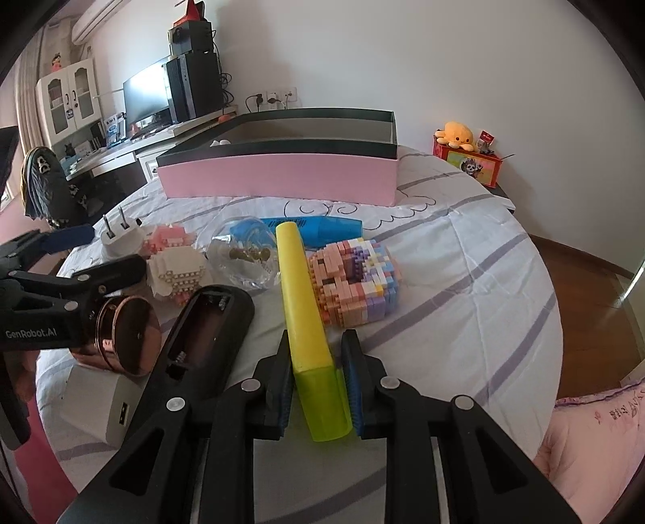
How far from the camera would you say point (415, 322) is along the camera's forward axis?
12.4 cm

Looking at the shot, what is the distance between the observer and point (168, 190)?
263 mm

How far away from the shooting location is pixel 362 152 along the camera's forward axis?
7.37 inches

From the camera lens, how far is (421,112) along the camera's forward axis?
0.975 m

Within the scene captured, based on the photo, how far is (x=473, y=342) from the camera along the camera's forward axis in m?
0.111

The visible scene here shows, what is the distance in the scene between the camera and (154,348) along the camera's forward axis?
11.9 cm

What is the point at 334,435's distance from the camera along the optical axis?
0.274 ft

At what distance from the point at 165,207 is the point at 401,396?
0.301 metres

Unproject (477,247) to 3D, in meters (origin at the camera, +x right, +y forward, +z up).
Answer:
(0.125, 0.164, 0.022)

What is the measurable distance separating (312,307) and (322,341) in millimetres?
17

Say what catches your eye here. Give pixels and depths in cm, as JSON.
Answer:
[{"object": "bed", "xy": [464, 282], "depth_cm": 14.1}, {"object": "yellow highlighter", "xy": [302, 298], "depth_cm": 10.9}]

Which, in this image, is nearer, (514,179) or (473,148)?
(473,148)

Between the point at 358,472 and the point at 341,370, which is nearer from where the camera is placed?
the point at 358,472

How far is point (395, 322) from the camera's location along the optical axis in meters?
0.126

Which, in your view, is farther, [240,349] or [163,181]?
[163,181]

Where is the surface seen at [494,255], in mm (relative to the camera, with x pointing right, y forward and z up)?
(136, 157, 16)

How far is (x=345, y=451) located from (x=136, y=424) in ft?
0.307

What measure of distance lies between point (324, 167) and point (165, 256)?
0.148m
